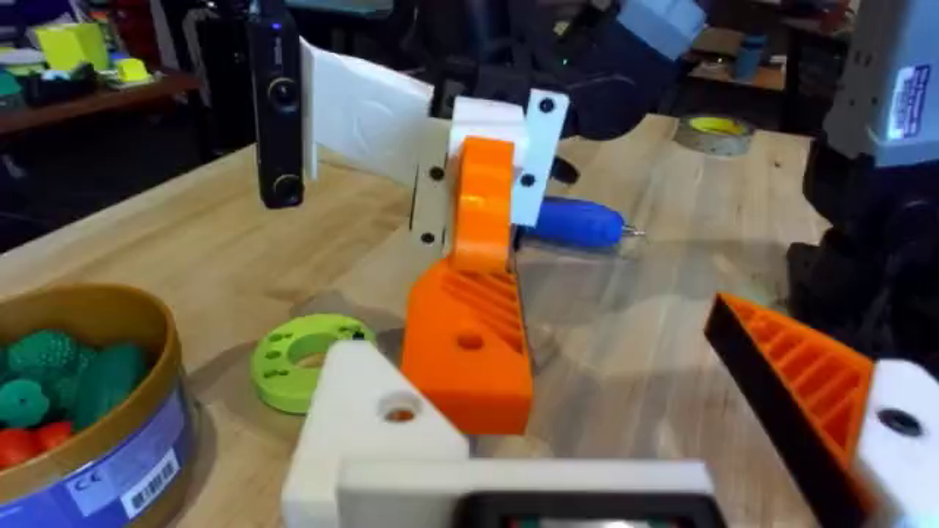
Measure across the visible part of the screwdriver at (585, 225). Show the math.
True span ≈ 4.5 cm
Opposite edges: (582, 246), (590, 202)
Span in the image = √((590 − 582)² + (246 − 202)²) = 45 px
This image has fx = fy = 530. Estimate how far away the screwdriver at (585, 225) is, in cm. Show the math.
Depth = focal length × true span ÷ span in the image = 530 × 4.5 ÷ 45 = 53.0 cm
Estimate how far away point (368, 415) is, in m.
0.132
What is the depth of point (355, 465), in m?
0.119
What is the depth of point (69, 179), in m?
2.554
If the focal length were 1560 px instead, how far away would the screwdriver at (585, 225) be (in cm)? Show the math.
Depth = focal length × true span ÷ span in the image = 1560 × 4.5 ÷ 45 = 156.0 cm
